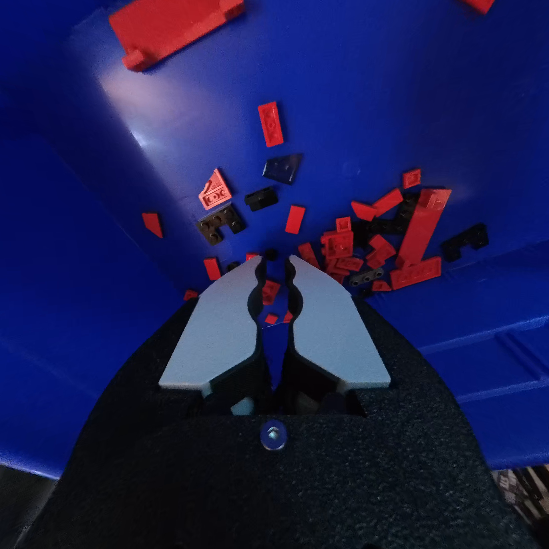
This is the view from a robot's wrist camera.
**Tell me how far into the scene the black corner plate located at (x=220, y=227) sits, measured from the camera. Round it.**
14 cm

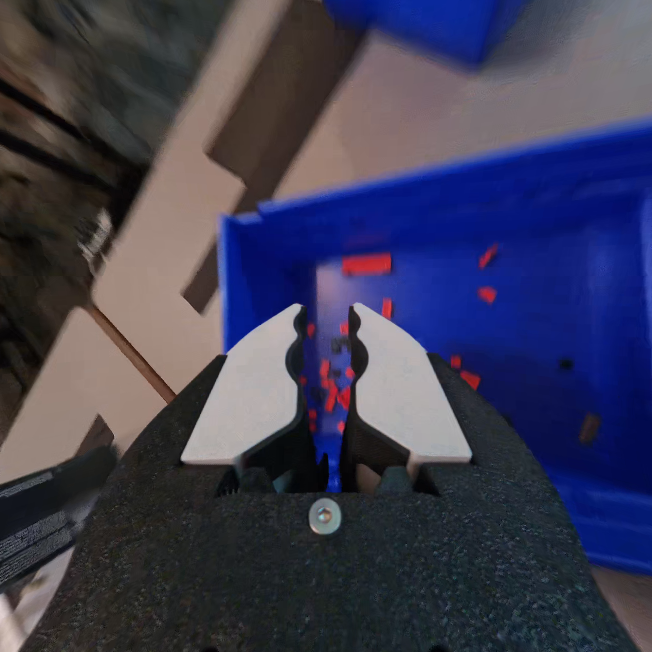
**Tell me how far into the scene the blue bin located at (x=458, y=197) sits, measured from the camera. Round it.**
18 cm

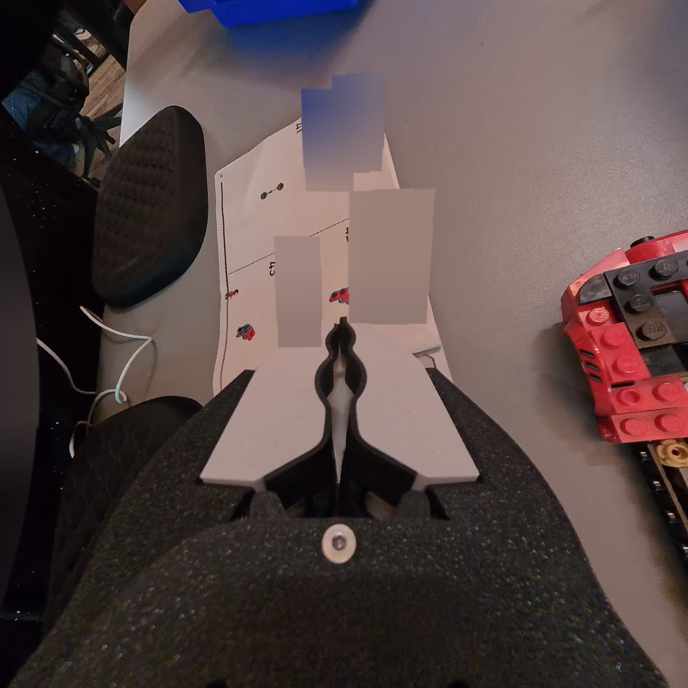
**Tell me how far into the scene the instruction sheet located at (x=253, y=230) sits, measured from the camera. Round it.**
20 cm

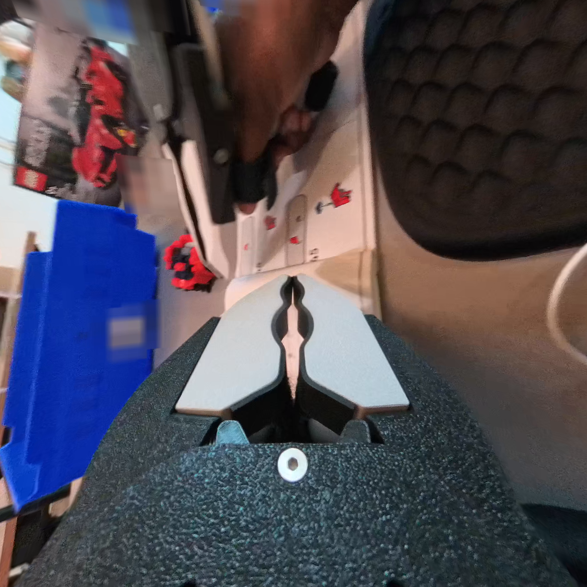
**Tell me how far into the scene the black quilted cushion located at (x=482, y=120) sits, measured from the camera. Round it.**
10 cm

